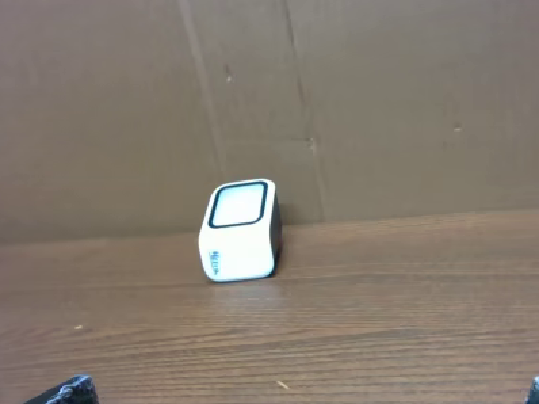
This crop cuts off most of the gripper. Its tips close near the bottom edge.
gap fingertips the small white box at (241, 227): 447 millimetres
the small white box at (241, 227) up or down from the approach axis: down
